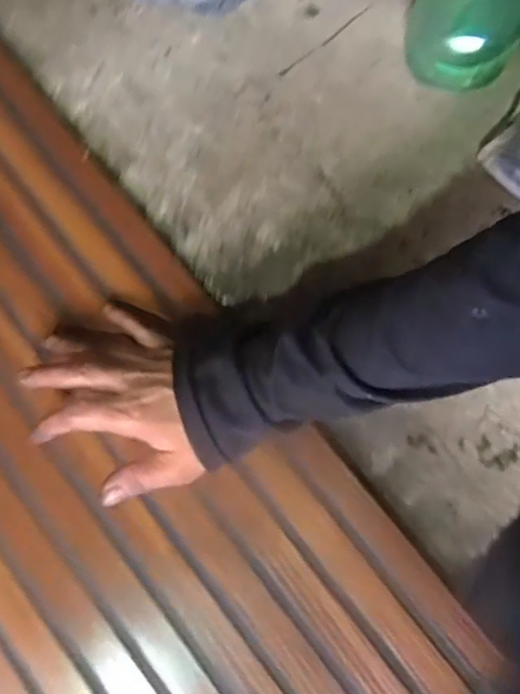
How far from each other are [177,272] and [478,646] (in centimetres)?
32.6

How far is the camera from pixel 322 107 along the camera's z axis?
465mm

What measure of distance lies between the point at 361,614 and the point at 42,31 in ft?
1.699

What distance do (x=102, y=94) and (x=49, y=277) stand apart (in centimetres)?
16.4

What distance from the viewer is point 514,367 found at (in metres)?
0.339

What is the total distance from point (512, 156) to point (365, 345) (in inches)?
8.79

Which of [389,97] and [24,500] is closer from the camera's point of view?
[24,500]

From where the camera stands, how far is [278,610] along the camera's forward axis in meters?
0.433

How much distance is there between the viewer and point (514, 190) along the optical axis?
456 mm

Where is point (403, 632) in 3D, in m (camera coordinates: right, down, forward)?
(0.094, 0.185, 0.431)

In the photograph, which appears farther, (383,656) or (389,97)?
(389,97)

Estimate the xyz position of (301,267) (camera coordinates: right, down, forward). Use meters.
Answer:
(0.032, -0.065, 0.460)

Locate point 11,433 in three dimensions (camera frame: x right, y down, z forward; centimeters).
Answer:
(-17.8, 5.9, 42.7)

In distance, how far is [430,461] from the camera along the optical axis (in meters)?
0.453

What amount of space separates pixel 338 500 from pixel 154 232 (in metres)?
0.239

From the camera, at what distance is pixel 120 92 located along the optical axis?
1.522ft

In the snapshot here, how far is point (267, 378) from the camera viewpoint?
14.27 inches

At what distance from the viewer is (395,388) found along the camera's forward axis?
0.357 metres

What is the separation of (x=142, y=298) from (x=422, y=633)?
0.297 metres

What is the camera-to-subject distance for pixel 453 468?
0.453 metres
